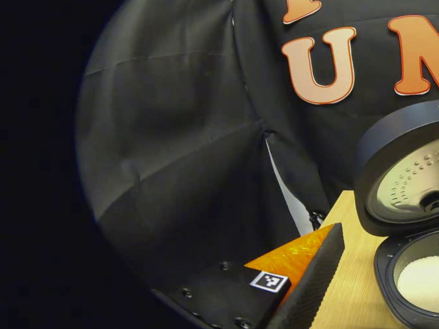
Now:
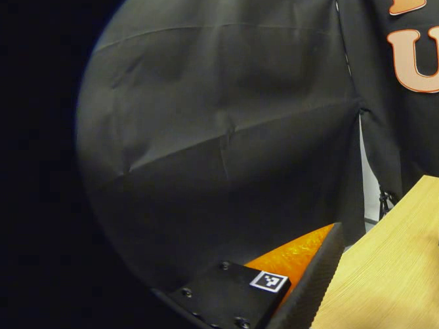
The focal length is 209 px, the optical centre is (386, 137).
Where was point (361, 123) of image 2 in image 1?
[268, 146]
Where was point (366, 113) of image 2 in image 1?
[271, 135]
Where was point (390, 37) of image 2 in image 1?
[284, 49]
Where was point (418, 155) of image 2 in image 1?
[336, 169]
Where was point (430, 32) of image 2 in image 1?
[325, 37]
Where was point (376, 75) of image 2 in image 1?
[276, 91]
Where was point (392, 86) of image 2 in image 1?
[292, 101]
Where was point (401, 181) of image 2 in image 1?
[326, 198]
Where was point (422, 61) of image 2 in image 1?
[319, 71]
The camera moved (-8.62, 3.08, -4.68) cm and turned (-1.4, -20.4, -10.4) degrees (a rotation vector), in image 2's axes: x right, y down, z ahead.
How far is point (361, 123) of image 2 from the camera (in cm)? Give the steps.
Same point in image 1: (268, 146)
Lens distortion: too large to triangulate
Depth ≈ 112.9 cm
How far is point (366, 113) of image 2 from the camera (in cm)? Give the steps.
Same point in image 1: (271, 135)
Lens distortion: too large to triangulate
Depth ≈ 109.8 cm
